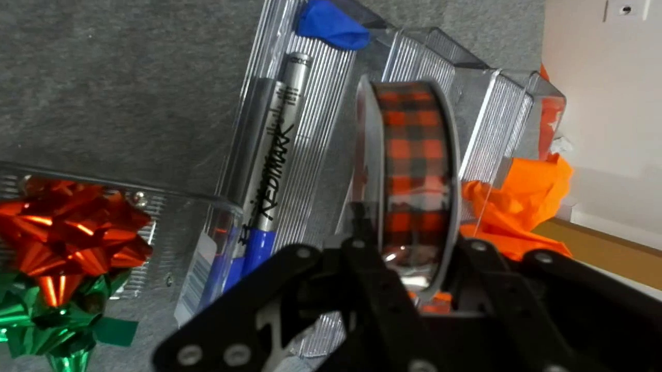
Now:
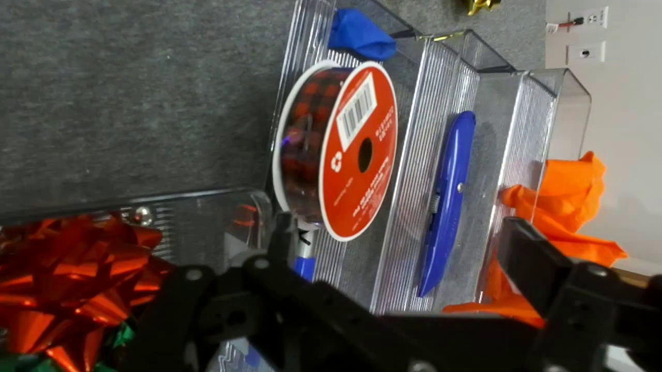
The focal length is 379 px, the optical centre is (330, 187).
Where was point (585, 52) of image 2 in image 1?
[626, 9]
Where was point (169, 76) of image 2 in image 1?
[93, 55]
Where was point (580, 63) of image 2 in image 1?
[617, 21]
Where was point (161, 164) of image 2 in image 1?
[89, 139]
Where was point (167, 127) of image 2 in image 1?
[95, 105]
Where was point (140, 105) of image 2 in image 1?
[64, 84]
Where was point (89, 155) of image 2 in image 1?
[15, 132]
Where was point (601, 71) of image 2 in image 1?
[641, 31]
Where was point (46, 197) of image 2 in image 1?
out of view
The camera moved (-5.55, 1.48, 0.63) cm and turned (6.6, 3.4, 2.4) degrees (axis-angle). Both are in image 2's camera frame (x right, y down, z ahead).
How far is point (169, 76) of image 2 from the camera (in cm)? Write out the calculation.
Same point in image 1: (93, 55)
Lens distortion: small
Without the rotation = (93, 55) rotated by (-6.6, -3.4, -2.4) degrees = (64, 108)
Disparity in x = 64 - 169 = -105 px
Pixels from centre = 64 - 330 = -266 px
Depth = (focal length · move right - pixels from centre · move ahead) / disparity = (379 · (-5.55) - (-266) · 0.63) / (-105) = (-2103.45 - (-167.58)) / (-105) = -1935.87 / (-105) = 18.4 cm
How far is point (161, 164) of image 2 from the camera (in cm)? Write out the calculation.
Same point in image 1: (89, 139)
Lens distortion: small
Without the rotation = (89, 139) rotated by (-6.6, -3.4, -2.4) degrees = (57, 193)
Disparity in x = 57 - 161 = -104 px
Pixels from centre = 57 - 330 = -273 px
Depth = (focal length · move right - pixels from centre · move ahead) / disparity = (379 · (-5.55) - (-273) · 0.63) / (-104) = (-2103.45 - (-171.99)) / (-104) = -1931.46 / (-104) = 18.6 cm
